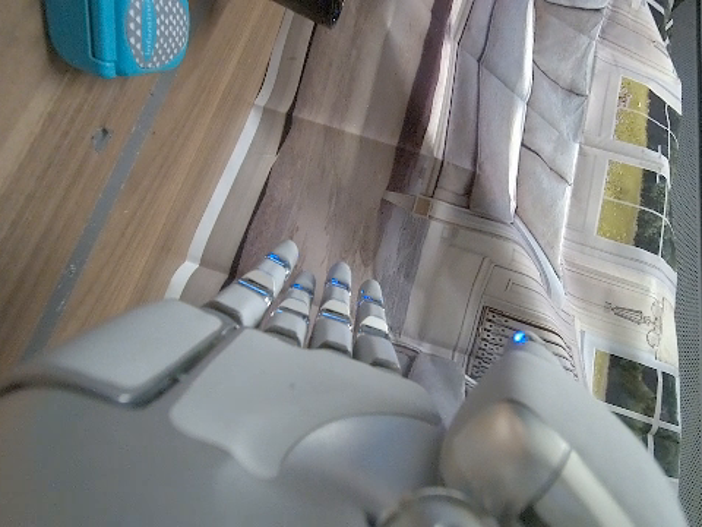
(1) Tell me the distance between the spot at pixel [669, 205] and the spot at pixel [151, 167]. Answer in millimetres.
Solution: It comes to 854mm.
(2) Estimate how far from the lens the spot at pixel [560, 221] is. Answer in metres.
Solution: Roughly 0.575m from the viewpoint.
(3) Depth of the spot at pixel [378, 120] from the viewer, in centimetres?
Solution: The depth is 47.3cm.
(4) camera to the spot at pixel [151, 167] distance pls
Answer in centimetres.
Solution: The spot at pixel [151, 167] sits about 30.0cm away.
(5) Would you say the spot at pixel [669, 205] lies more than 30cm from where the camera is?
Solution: Yes
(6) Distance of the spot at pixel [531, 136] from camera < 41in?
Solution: Yes
